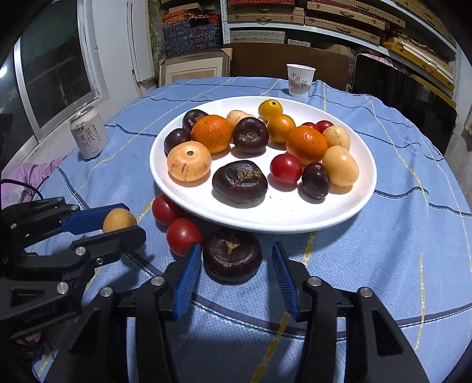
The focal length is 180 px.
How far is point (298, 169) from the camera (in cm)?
15.6
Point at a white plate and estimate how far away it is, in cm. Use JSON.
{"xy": [284, 211], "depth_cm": 15.2}
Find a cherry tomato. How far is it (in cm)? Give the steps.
Pixel: (286, 168)
Edges: (271, 161), (300, 175)
Size in pixels = √((300 - 271)² + (175 - 161)²) = 32 px
Real size ≈ 3.0 cm
Distance from the camera = focal length · real size / size in pixels = 180 · 3.0 / 32 = 16.9 cm
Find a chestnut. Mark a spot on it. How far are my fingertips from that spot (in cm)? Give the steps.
Where the fingertips would meet: at (238, 251), depth ≈ 12.9 cm
Chestnut: at (250, 133), depth ≈ 18.9 cm
Ahead = object depth - fingertip depth = 18.9 - 12.9 = 6.0 cm
Right of the fingertips ≈ 1.3 cm
Down from the fingertips ≈ -11.0 cm
Total distance = √(ahead² + right² + down²) = √(6.0² + 1.3² + (-11.0)²) = 12.6 cm
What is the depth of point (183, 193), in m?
0.161
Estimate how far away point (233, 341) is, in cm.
9.5
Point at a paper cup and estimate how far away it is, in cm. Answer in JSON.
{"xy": [300, 75], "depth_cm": 33.5}
